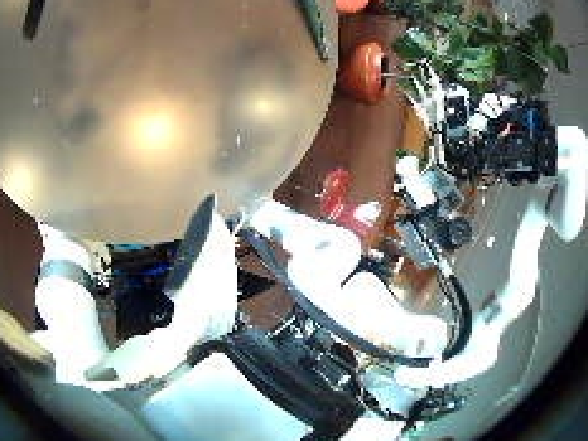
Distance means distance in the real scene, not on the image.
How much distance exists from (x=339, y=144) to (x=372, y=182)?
6.360 feet

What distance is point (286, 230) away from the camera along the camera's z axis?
17.16 inches

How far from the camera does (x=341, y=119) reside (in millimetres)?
1999

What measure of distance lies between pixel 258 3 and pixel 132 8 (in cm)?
24.7

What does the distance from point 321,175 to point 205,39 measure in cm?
202.1

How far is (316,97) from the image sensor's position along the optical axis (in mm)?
450

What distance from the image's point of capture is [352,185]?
2956 mm

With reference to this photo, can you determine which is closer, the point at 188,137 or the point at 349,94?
the point at 188,137

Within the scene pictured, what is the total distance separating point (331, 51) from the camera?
0.412 metres

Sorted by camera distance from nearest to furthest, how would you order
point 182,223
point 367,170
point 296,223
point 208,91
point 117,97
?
1. point 117,97
2. point 208,91
3. point 182,223
4. point 296,223
5. point 367,170

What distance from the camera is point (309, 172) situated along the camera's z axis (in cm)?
192.6

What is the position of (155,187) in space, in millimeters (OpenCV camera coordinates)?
(-222, -37, 261)

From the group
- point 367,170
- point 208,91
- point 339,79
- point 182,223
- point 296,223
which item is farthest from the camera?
point 367,170

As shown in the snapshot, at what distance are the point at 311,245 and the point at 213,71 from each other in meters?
0.374

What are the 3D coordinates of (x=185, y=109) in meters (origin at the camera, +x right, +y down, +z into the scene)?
(-0.172, -0.162, 0.233)

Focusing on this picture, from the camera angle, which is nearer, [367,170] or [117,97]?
[117,97]

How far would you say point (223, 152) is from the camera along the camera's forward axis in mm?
324

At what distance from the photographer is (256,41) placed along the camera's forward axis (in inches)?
9.76

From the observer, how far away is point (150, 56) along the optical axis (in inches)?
5.90

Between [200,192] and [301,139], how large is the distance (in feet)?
0.976

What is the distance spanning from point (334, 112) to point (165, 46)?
201.7cm

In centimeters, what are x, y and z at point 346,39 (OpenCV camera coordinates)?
(66.5, -193.3, 143.4)

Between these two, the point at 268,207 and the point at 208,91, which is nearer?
the point at 208,91
